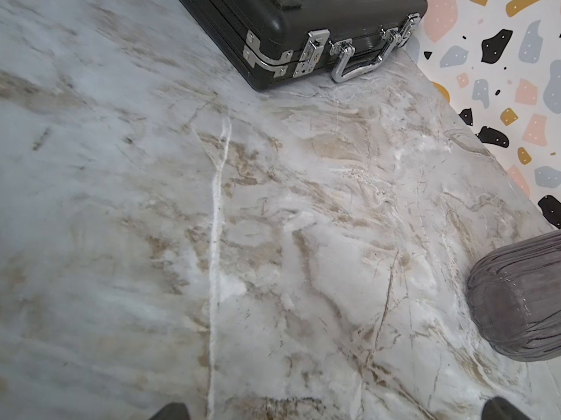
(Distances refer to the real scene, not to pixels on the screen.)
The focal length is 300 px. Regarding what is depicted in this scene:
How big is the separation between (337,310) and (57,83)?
0.752 feet

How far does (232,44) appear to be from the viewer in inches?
11.17

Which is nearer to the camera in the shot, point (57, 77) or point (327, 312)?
point (327, 312)

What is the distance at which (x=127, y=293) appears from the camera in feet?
0.588

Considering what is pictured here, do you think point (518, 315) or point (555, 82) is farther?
point (555, 82)

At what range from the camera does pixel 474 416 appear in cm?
20.4

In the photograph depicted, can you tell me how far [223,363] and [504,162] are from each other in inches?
19.74

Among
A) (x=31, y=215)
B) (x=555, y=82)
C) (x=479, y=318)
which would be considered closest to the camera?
(x=31, y=215)

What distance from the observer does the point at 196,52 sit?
0.289 m

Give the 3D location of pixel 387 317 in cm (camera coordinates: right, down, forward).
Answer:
(8.5, 8.0, 22.3)

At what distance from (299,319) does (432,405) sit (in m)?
0.120

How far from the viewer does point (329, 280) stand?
223mm

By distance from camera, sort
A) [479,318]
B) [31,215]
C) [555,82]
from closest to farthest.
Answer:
[31,215], [479,318], [555,82]

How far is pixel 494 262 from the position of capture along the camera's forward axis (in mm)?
243

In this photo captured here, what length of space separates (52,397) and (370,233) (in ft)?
0.719

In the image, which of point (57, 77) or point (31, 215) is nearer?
point (31, 215)

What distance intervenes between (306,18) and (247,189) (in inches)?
5.53

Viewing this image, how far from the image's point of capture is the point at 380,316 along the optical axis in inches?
8.71

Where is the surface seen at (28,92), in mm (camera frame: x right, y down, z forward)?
(-146, -64, 221)

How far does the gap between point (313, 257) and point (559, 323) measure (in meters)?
0.198

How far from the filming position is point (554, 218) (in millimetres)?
419

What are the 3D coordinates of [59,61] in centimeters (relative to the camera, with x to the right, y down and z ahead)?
(-14.0, -8.9, 24.0)

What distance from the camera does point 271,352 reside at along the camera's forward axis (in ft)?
0.606
